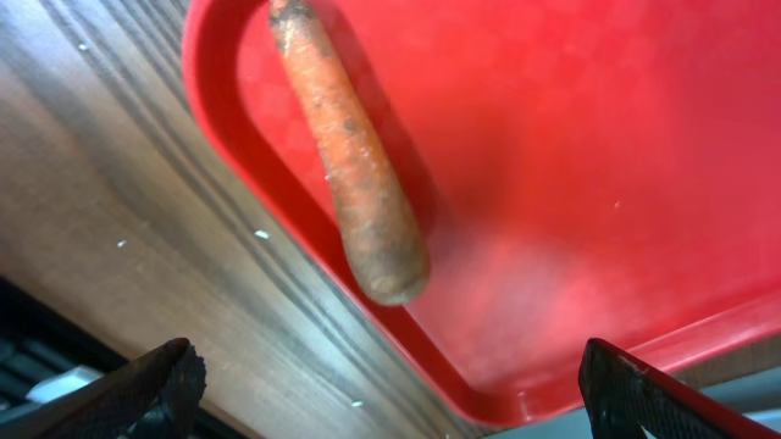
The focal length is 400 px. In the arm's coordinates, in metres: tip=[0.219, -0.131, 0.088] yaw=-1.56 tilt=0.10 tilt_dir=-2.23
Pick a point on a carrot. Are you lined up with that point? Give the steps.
Carrot: pixel (383, 243)
Where the gripper would land: (374, 218)
Error right in the picture ≈ 0.004 m
Error up in the picture ≈ -0.010 m
Picture right, in the arm's axes = (cos(yaw), sin(yaw)) = (cos(-1.56), sin(-1.56)) = (0.011, -1.000)
Picture up, in the arm's axes = (-sin(yaw), cos(yaw)) = (1.000, 0.011)
Move = error right * picture right + error up * picture up = 0.004 * (0.011, -1.000) + (-0.010) * (1.000, 0.011) = (-0.010, -0.004) m
Target = tip + move = (0.219, -0.131) + (-0.010, -0.004) = (0.209, -0.135) m
Length of the move = sqrt((-0.010)^2 + (-0.004)^2) = 0.011 m
Lined up (within 0.02 m)? 0.011 < 0.02, so yes
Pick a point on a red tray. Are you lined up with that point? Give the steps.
Red tray: pixel (576, 115)
Where the gripper would land: (374, 218)
Error right in the picture ≈ 0.089 m
Error up in the picture ≈ 0.032 m
Picture right, in the arm's axes = (cos(yaw), sin(yaw)) = (cos(-1.56), sin(-1.56)) = (0.011, -1.000)
Picture up, in the arm's axes = (-sin(yaw), cos(yaw)) = (1.000, 0.011)
Move = error right * picture right + error up * picture up = 0.089 * (0.011, -1.000) + 0.032 * (1.000, 0.011) = (0.033, -0.089) m
Target = tip + move = (0.219, -0.131) + (0.033, -0.089) = (0.252, -0.220) m
Length of the move = sqrt(0.033^2 + (-0.089)^2) = 0.095 m
Lined up (within 0.02 m)? 0.095 >= 0.02, so no
